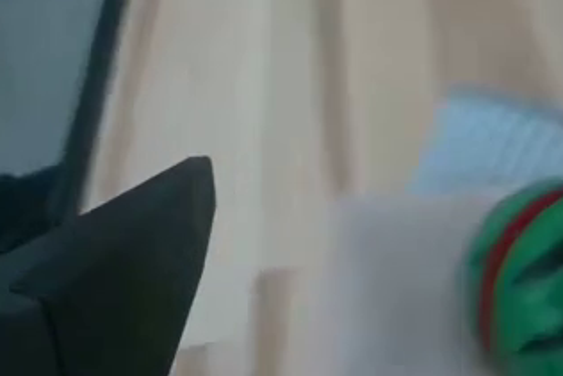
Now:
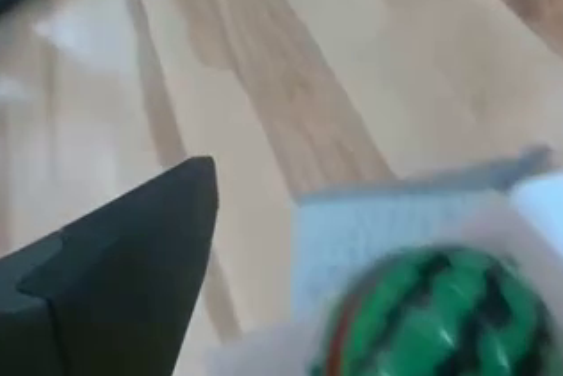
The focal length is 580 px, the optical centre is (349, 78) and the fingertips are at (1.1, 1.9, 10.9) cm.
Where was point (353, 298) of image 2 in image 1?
[526, 211]
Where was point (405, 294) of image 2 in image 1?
out of view
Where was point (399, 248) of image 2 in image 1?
out of view
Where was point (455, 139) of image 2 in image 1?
out of view
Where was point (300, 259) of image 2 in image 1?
[439, 147]
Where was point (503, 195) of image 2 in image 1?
out of view
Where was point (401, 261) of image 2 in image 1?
out of view
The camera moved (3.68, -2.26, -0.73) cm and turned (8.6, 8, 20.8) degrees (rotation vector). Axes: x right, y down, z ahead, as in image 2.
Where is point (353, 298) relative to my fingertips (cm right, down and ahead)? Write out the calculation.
Same point in image 1: (526, 211)
Lens distortion: small
With the camera's turn undone = (526, 211) rotated by (-8.6, -8, -20.8) degrees = (498, 239)
Disparity in x = 498 − 353 = 145 px
Pixels from centre = 498 − 349 = 149 px
Depth = (focal length × move right − pixels from centre × move ahead) / disparity = (580 × 3.68 − 149 × (-0.73)) / 145 = (2134.4 − (-108.77)) / 145 = 2243.17 / 145 = 15.5 cm
Right of the camera = (x − centre x) × depth / focal length = (353 − 349) × 15.5 / 580 = 0.1 cm
Down from the camera = (y − centre y) × depth / focal length = (298 − 78) × 15.5 / 580 = 5.9 cm
From the fingertips = (right, down, depth) − fingertips = (0.1, 5.9, 15.5) − (1.1, 1.9, 10.9) = (-1.0, 4.0, 4.6) cm
Between the fingers? no
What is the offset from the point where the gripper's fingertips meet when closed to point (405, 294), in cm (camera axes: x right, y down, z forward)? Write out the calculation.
Same point in image 1: out of view, so can't triangulate
Estimated depth ≈ 14.1 cm
Right of the camera = (x − centre x) × depth / focal length = (405 − 349) × 14.1 / 580 = 1.4 cm
Down from the camera = (y − centre y) × depth / focal length = (294 − 78) × 14.1 / 580 = 5.3 cm
From the fingertips = (right, down, depth) − fingertips = (1.4, 5.3, 14.1) − (1.1, 1.9, 10.9) = (0.3, 3.4, 3.2) cm
Between the fingers? no
